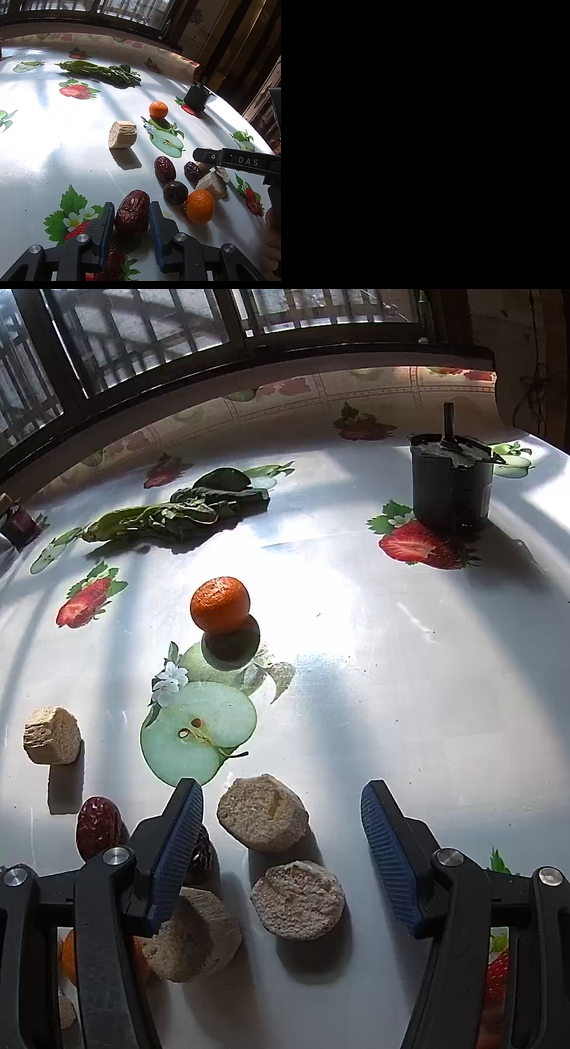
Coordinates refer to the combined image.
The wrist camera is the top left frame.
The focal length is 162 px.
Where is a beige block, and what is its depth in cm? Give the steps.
Location: (122, 137)
Endpoints: (122, 120), (122, 148)
Span in the image = 148 - 120 = 28 px
Real span ≈ 3.1 cm
Depth = focal length * real span / span in the image = 162 * 3.1 / 28 = 17.9 cm
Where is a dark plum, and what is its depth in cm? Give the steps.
Location: (175, 192)
Endpoints: (163, 195), (188, 190)
Span in the image = sqrt((188 - 163)^2 + (195 - 190)^2) = 25 px
Real span ≈ 2.6 cm
Depth = focal length * real span / span in the image = 162 * 2.6 / 25 = 16.8 cm
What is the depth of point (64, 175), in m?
0.143
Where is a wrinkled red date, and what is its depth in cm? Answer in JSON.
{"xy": [132, 212], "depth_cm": 11.4}
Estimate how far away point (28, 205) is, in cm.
11.2
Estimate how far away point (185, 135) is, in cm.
26.6
